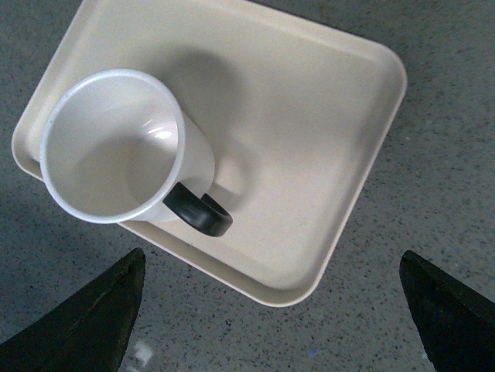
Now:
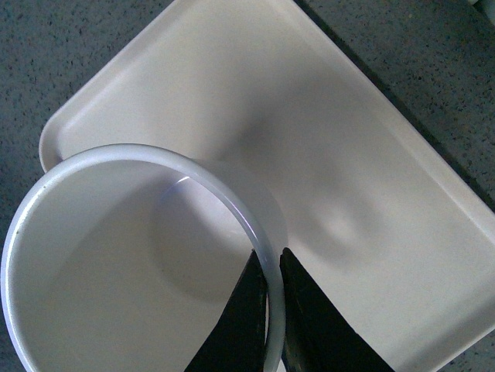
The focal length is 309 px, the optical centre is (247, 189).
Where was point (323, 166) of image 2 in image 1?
[229, 70]
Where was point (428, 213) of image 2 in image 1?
[318, 66]
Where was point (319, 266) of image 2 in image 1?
[258, 142]
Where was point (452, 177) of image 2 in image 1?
[323, 34]
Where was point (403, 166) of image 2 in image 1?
[285, 43]
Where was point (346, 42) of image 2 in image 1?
out of view
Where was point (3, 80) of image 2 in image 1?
out of view
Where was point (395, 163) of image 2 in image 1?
[279, 44]
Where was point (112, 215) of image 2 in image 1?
[64, 123]
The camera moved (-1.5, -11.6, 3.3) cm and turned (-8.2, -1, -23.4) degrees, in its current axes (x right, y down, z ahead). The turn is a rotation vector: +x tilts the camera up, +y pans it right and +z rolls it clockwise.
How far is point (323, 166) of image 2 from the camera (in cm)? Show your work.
Same point in image 1: (229, 70)
Lens distortion: small
With the camera's turn undone = (229, 70) rotated by (8.2, 1, 23.4) degrees = (295, 21)
Disparity in y = 21 - 166 = -145 px
Pixels from centre = 21 - 189 = -168 px
Depth = (focal length · move down - pixels from centre · move ahead) / disparity = (309 · (-11.6) - (-168) · 3.3) / (-145) = (-3584.4 - (-554.4)) / (-145) = -3030 / (-145) = 20.9 cm
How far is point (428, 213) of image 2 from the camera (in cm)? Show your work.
Same point in image 1: (318, 66)
Lens distortion: small
With the camera's turn undone = (318, 66) rotated by (8.2, 1, 23.4) degrees = (384, 55)
Disparity in y = 55 - 213 = -158 px
Pixels from centre = 55 - 189 = -134 px
Depth = (focal length · move down - pixels from centre · move ahead) / disparity = (309 · (-11.6) - (-134) · 3.3) / (-158) = (-3584.4 - (-442.2)) / (-158) = -3142.2 / (-158) = 19.9 cm
